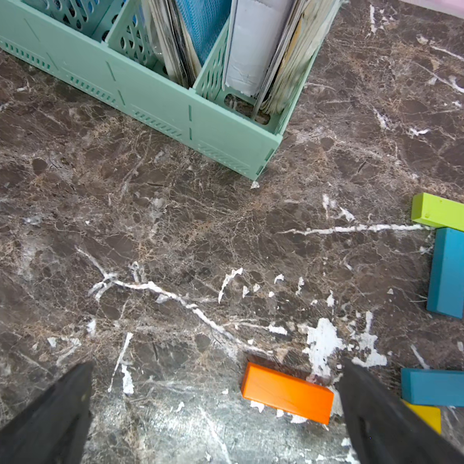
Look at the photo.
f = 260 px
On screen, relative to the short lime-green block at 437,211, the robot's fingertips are lower.
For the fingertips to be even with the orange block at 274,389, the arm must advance 102 millimetres.
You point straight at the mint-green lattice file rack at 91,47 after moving 102 millimetres to the left and 118 millimetres up.
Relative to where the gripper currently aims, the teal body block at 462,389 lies 255 millimetres to the right and 168 millimetres down.
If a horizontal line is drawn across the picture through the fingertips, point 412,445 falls below it.
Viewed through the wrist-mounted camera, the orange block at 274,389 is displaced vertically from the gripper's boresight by 159 millimetres down.
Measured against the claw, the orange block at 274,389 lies right.
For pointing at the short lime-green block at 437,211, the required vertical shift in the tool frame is down.
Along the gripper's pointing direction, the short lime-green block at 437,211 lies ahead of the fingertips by 209 millimetres.
